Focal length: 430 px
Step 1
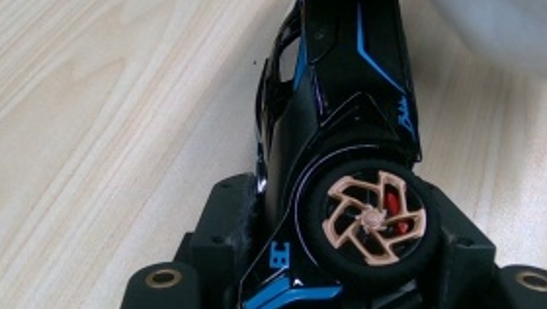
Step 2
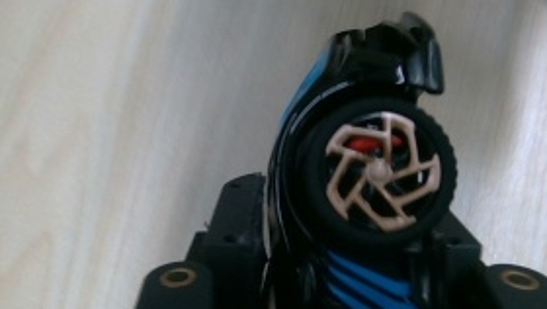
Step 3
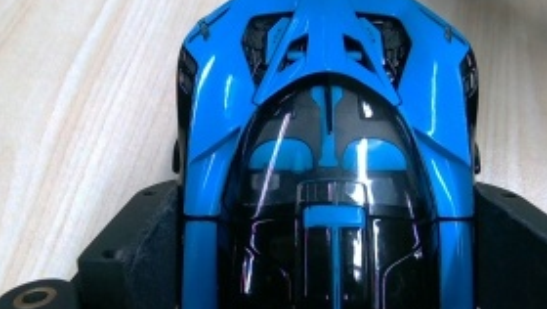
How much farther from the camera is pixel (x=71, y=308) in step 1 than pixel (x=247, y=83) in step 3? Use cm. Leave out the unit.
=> 4.5
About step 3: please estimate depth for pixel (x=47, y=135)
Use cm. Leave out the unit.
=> 14.1
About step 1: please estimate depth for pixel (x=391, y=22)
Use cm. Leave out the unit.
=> 10.0
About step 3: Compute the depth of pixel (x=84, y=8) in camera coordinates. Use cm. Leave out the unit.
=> 16.0
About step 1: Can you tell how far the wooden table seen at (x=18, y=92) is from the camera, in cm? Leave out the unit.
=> 18.1
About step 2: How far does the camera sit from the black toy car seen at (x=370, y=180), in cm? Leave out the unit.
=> 7.7
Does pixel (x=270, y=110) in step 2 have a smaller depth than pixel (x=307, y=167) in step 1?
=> Nope
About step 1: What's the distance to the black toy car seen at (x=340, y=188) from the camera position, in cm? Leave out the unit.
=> 7.9
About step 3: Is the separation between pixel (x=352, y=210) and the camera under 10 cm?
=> Yep
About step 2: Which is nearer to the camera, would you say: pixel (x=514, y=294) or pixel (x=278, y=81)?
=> pixel (x=514, y=294)
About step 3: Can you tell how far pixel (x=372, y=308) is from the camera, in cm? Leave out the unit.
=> 6.9
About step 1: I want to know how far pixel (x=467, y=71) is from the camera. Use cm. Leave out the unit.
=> 16.7
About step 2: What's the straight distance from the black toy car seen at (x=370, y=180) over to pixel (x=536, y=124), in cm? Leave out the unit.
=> 7.4
